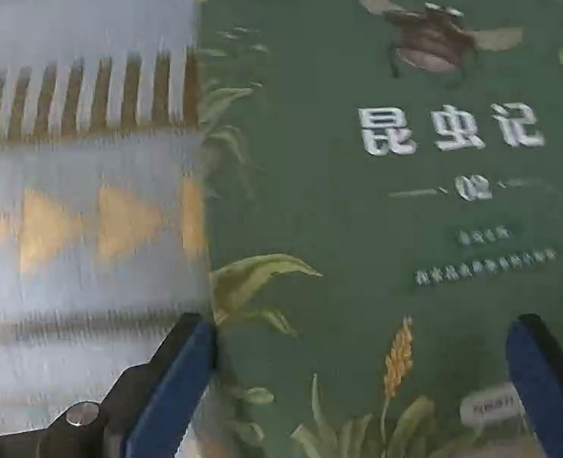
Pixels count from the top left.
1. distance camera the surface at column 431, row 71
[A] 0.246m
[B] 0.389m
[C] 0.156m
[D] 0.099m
[C] 0.156m
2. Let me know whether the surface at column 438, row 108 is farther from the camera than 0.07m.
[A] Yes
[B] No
[A] Yes
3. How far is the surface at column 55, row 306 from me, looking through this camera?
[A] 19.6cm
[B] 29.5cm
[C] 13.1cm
[C] 13.1cm
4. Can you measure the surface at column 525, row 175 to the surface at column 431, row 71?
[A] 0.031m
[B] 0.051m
[B] 0.051m
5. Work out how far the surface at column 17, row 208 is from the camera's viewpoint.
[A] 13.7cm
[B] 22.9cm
[A] 13.7cm
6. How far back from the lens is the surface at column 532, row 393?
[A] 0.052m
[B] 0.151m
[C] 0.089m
[C] 0.089m
